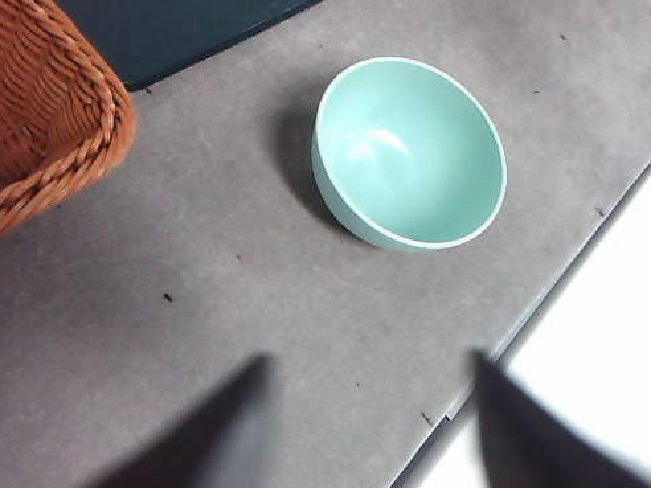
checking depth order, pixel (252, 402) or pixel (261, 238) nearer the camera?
Pixel (252, 402).

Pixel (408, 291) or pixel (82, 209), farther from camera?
Pixel (408, 291).

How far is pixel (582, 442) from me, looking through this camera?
8.2 cm.

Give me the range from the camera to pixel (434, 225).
37.0 cm.

